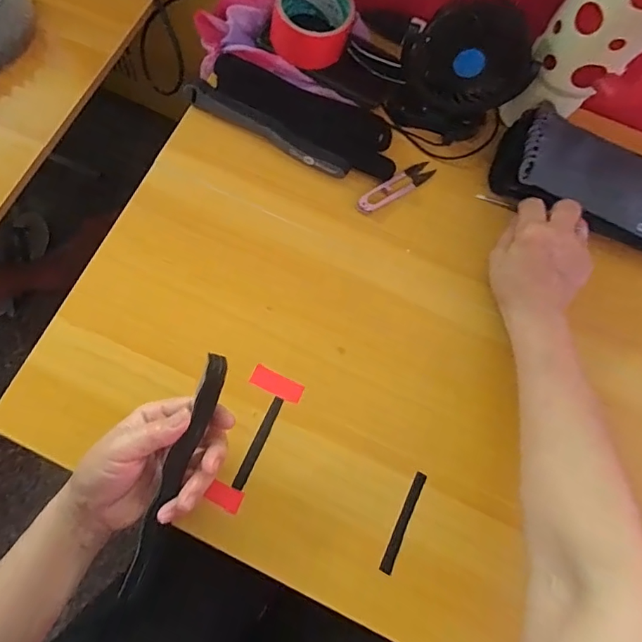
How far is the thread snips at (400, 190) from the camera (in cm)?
49.9
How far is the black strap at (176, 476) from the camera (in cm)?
35.6
